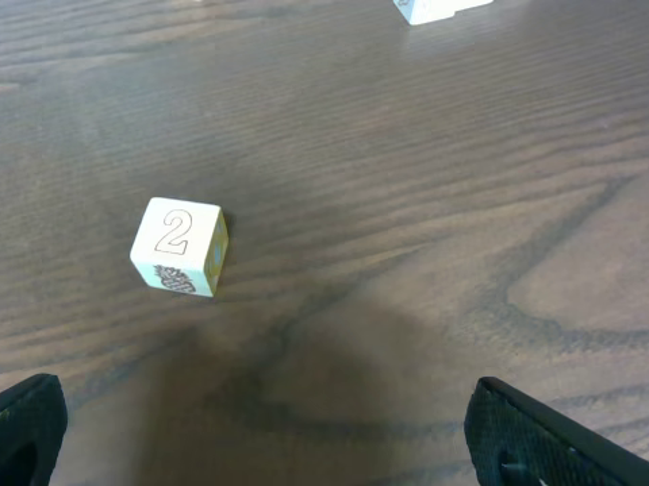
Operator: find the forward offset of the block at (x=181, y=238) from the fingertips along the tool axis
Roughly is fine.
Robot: 9cm from the fingertips.
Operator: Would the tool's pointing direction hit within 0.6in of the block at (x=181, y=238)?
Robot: No
